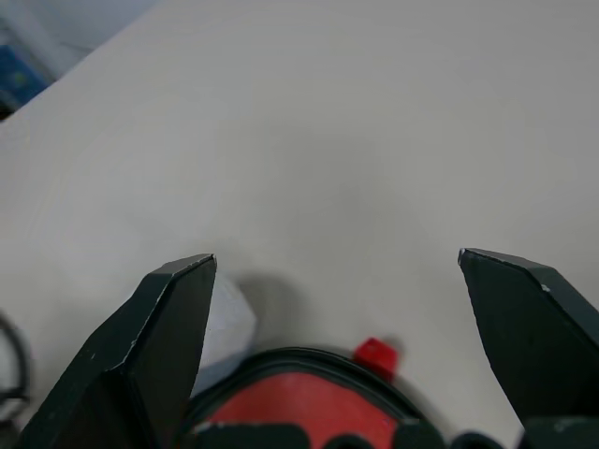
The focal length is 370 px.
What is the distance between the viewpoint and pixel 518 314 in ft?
0.249

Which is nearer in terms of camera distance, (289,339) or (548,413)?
(548,413)

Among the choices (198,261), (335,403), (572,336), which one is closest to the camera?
(572,336)

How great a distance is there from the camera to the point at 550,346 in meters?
0.067

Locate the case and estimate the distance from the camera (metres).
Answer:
(299,403), 0.203 metres

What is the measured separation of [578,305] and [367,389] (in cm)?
14.7

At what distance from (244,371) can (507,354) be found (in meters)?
0.169

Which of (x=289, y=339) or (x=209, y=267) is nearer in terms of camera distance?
(x=209, y=267)

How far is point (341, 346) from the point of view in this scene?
0.722ft

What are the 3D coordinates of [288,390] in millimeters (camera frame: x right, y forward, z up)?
(-3, 208, -94)

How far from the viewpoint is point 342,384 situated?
198mm

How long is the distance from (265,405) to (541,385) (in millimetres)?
169

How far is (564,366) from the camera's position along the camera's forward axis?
6.4 cm

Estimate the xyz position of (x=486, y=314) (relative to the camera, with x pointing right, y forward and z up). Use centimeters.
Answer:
(4.6, 8.9, -2.2)

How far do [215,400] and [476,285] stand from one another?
6.99 inches

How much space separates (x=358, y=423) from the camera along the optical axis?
0.189m

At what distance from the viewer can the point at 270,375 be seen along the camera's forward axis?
214mm

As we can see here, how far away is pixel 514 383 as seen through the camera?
3.04 inches
